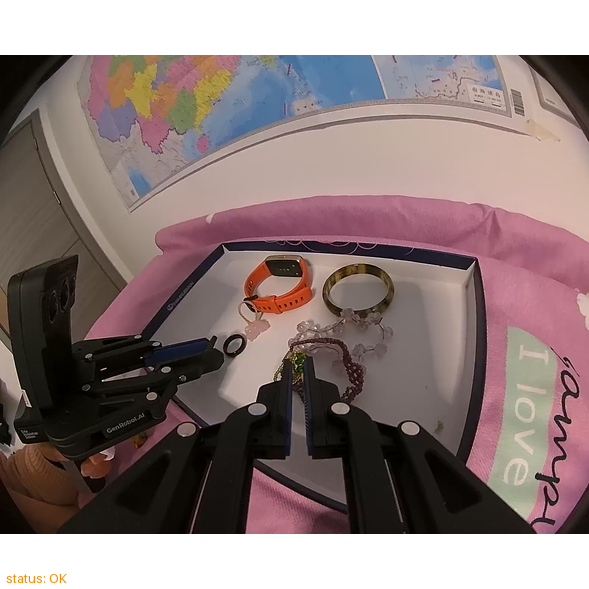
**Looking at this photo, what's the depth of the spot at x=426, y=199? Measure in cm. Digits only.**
19.4

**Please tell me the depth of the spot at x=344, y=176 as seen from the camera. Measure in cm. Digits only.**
23.1

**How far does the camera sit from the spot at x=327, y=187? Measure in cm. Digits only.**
25.4

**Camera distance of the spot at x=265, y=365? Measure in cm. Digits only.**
17.3

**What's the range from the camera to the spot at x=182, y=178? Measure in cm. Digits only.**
35.0

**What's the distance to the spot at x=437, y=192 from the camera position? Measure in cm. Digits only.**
18.5

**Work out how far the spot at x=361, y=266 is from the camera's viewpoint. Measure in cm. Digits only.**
20.0

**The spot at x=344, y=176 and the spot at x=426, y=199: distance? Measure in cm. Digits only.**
9.9

